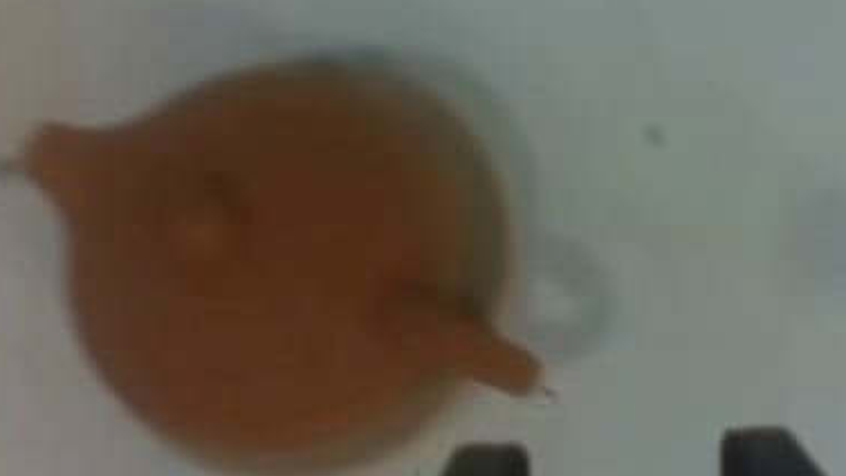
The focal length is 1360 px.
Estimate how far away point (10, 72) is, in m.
0.372
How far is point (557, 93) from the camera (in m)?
0.356
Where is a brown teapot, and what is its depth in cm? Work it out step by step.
Location: (272, 225)
Edge pixels: (76, 314), (467, 210)
Size in pixels = √((467 - 76)² + (314 - 210)²) = 405 px
Actual size ≈ 9.3 cm
Depth = focal length × actual size / size in pixels = 1360 × 9.3 / 405 = 31.2 cm
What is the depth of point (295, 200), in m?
0.296
